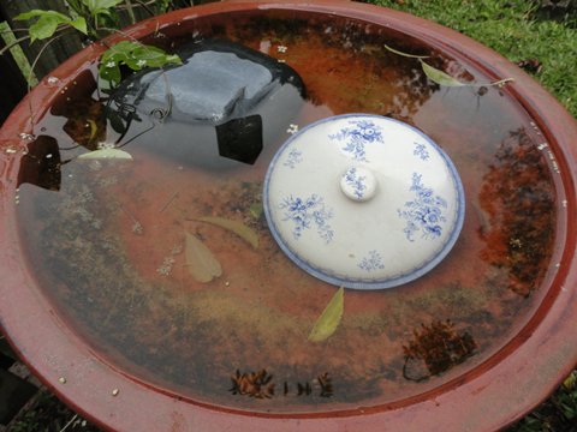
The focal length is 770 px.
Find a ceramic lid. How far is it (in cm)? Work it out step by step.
Position in the image: (363, 201)
Endpoints: (265, 184), (462, 220)
Span in the image = √((462 - 265)² + (220 - 184)²) = 200 px
Actual span ≈ 19.8 cm
Distance = focal length × actual span / span in the image = 770 × 19.8 / 200 = 76.2 cm
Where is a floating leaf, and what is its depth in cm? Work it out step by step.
Position in the image: (235, 228)
Endpoints: (200, 217), (257, 239)
Span in the image = √((257 - 200)² + (239 - 217)²) = 61 px
Actual span ≈ 6.6 cm
Distance = focal length × actual span / span in the image = 770 × 6.6 / 61 = 83.3 cm
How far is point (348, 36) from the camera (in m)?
0.966
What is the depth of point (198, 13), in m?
0.957
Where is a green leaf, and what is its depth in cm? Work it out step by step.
Position in the image: (132, 59)
Endpoints: (100, 64), (177, 55)
Span in the image = √((177 - 100)² + (64 - 55)²) = 78 px
Actual span ≈ 8.7 cm
Distance = focal length × actual span / span in the image = 770 × 8.7 / 78 = 85.9 cm
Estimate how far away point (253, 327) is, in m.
0.759
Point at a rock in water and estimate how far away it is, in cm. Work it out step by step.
Position in the image: (210, 105)
Endpoints: (109, 114), (302, 95)
Span in the image = √((302 - 109)² + (114 - 95)²) = 194 px
Actual span ≈ 21.5 cm
Distance = focal length × actual span / span in the image = 770 × 21.5 / 194 = 85.3 cm
